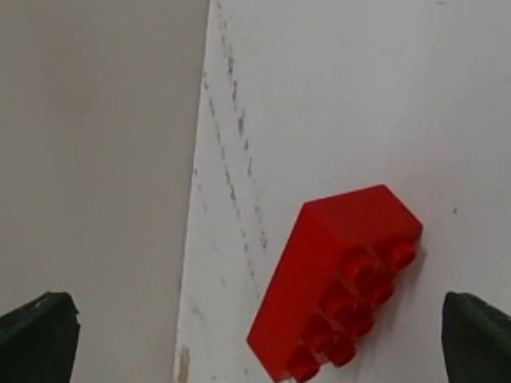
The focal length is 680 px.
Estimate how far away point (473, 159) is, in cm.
17.8
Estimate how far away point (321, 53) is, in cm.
21.6
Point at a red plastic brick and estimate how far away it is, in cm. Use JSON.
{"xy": [354, 241], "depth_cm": 18.2}
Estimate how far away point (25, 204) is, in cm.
25.5
